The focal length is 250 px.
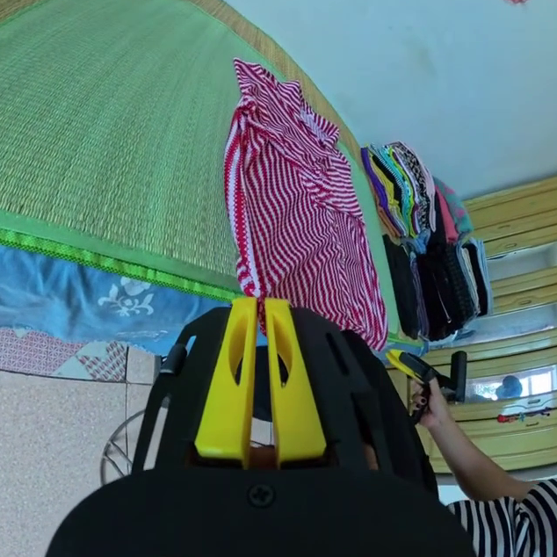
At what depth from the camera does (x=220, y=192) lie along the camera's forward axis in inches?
13.69

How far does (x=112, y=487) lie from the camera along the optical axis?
0.036m

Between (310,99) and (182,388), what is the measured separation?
1115 millimetres

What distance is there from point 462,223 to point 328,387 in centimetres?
181.8

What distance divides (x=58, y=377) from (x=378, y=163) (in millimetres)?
1676

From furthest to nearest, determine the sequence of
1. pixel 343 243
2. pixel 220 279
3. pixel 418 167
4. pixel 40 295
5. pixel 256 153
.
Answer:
pixel 418 167
pixel 343 243
pixel 256 153
pixel 220 279
pixel 40 295

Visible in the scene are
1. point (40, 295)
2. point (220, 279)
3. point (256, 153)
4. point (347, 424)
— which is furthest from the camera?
point (256, 153)

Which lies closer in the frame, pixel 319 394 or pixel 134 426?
pixel 319 394

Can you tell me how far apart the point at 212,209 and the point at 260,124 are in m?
0.281

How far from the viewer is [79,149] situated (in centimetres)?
19.4

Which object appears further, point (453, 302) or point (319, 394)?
point (453, 302)

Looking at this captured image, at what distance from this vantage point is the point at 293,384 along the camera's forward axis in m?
0.077

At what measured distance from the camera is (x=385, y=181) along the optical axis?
117.9 cm

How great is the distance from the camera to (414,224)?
1.254 metres

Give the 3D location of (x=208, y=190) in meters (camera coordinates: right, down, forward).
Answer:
(-0.096, -0.126, 0.329)

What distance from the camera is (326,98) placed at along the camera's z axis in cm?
107.2

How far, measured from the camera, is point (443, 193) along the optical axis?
143.7 cm

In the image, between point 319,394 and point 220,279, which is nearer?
point 319,394

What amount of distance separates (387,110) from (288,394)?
1.546 meters

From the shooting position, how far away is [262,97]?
20.63 inches

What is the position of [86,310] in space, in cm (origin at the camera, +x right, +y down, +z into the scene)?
(-21.8, 3.0, 22.7)

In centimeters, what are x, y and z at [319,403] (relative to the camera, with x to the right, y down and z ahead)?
(1.3, 3.9, 7.0)

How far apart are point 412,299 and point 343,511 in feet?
4.469
